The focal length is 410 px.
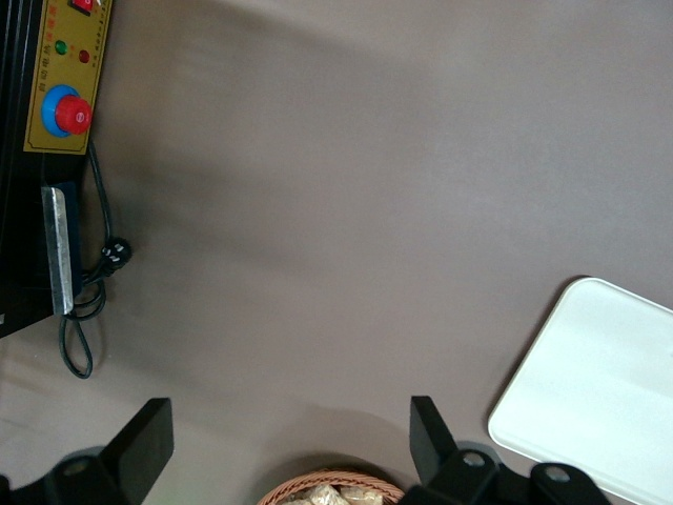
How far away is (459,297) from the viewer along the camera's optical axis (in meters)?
0.517

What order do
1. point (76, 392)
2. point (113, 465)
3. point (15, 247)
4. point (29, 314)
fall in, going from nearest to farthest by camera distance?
point (113, 465)
point (15, 247)
point (29, 314)
point (76, 392)

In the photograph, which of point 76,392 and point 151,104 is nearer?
point 151,104

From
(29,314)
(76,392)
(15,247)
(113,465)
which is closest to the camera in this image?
(113,465)

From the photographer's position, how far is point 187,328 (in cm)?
54.6

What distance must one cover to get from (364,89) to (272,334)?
1.068 ft

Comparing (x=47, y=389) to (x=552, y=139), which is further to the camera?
(x=47, y=389)

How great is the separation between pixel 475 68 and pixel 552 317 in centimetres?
31.5

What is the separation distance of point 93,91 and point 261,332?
351mm

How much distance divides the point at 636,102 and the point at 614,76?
0.131 feet

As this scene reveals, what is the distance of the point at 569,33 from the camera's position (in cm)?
45.2

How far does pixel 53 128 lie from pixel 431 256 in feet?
1.441

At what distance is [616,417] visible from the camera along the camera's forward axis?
1.766 ft

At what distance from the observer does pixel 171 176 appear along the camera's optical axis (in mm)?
503

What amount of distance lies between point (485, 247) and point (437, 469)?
0.434 m

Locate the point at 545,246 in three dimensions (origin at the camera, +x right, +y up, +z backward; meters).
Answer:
(0.252, 0.014, -0.498)

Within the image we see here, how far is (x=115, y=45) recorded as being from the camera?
47.4 cm

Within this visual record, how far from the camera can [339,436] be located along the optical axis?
0.564 metres

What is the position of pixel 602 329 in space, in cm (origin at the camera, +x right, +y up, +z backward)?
(33.1, -9.1, -51.1)

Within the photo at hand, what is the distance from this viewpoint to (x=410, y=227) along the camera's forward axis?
1.650 ft

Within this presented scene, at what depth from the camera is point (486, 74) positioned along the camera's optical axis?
46.3cm

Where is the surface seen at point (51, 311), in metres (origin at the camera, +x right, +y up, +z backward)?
(-0.361, -0.067, -0.507)

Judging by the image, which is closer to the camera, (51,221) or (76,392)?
(51,221)
